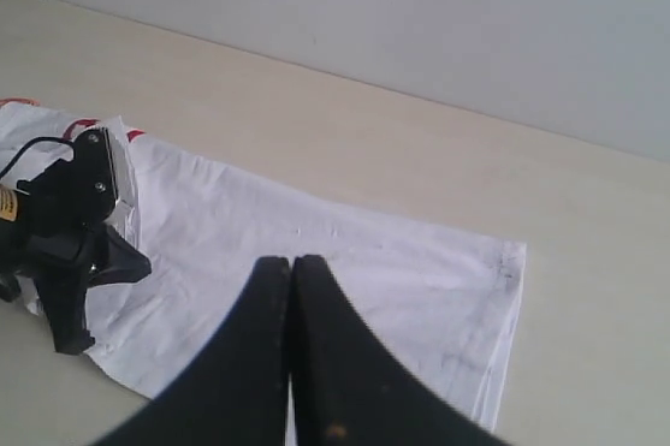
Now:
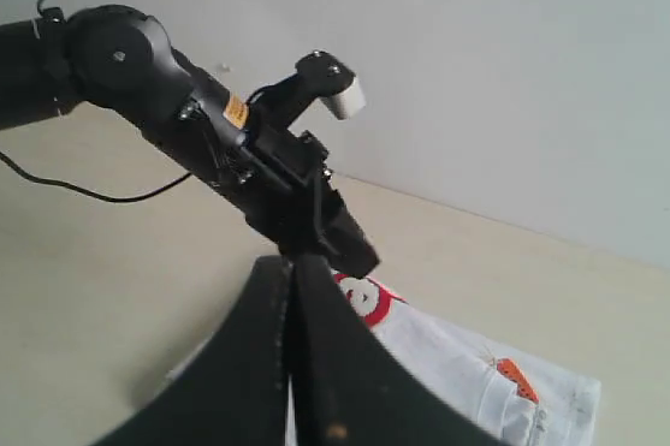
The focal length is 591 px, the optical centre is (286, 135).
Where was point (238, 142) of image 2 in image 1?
moved
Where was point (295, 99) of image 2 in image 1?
moved
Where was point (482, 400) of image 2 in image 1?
[538, 356]
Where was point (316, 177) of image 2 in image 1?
moved
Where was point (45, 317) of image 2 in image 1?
hidden
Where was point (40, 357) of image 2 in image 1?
hidden
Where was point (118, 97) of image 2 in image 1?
moved
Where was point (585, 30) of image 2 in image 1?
out of view
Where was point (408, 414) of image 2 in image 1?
on the gripper
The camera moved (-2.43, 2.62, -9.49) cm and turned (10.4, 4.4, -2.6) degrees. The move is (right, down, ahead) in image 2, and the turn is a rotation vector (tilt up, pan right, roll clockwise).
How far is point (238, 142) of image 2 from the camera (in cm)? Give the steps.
Match in image 1: it moved, so can't triangulate
Estimated depth ~ 41.0 cm
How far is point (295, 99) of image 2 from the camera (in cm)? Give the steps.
Match in image 1: it moved, so can't triangulate
Estimated depth ~ 45.3 cm
